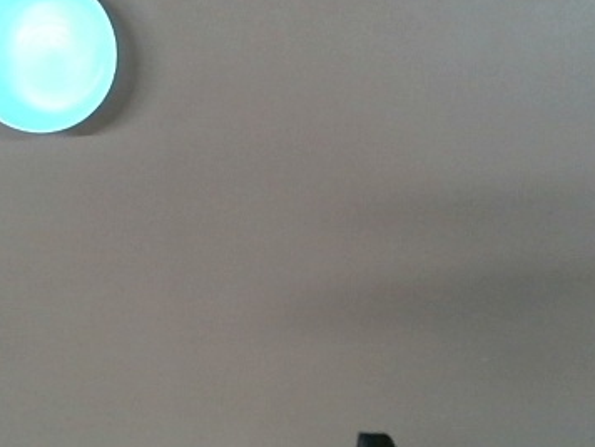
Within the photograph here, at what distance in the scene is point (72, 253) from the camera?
540mm

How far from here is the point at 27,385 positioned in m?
0.560

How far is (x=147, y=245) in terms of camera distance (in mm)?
546

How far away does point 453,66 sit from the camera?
0.544 m

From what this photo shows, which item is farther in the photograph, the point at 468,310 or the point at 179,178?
the point at 468,310

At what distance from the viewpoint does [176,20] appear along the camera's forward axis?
51.0 centimetres

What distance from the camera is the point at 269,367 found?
0.581 metres

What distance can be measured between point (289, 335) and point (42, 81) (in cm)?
30.2

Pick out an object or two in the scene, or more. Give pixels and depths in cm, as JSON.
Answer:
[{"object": "blue bowl", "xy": [37, 51], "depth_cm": 49.8}]

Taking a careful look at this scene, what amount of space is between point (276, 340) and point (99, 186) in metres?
0.205

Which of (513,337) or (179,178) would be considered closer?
(179,178)

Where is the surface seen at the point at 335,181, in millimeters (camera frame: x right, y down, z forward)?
(30, -35, 553)

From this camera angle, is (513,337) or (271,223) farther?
(513,337)

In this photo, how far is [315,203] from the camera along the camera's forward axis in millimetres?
555

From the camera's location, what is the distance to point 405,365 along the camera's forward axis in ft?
1.953

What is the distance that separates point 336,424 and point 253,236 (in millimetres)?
191

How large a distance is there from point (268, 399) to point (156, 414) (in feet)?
0.337

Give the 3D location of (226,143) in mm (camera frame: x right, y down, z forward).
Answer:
(-60, -67, 535)
